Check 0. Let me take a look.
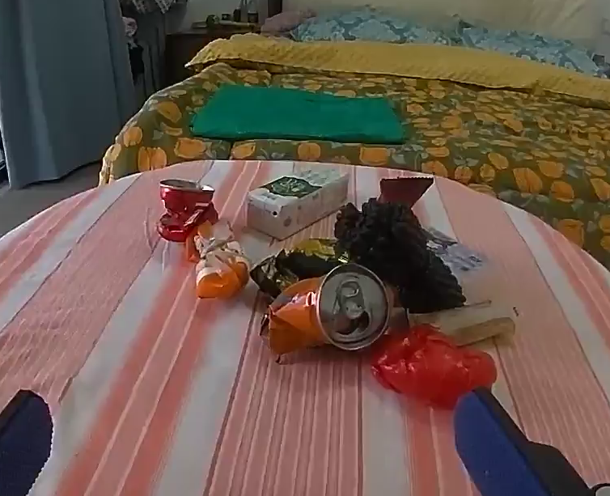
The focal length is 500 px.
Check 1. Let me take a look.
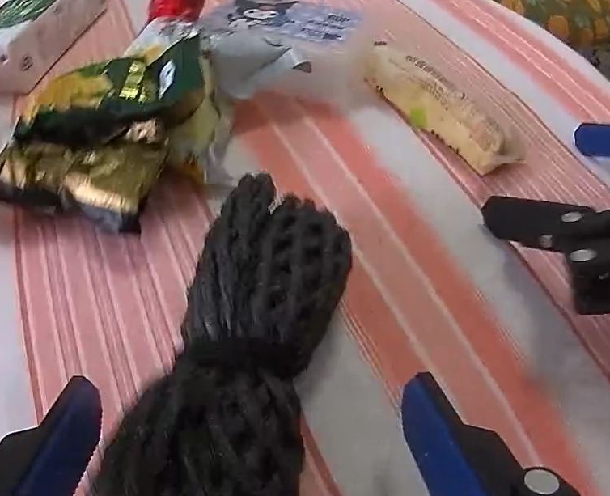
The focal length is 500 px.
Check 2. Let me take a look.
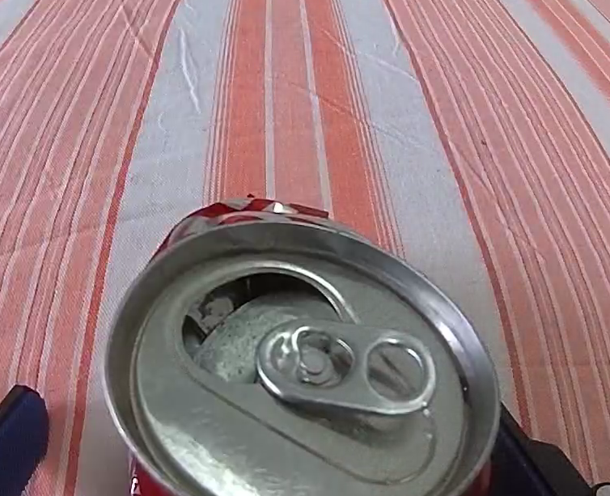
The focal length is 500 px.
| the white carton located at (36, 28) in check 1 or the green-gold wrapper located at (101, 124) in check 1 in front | the green-gold wrapper |
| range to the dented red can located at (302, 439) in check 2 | 0.06 metres |
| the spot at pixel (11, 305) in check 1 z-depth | 0.17 metres |
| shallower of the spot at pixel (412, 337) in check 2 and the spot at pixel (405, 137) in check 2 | the spot at pixel (412, 337) in check 2 |
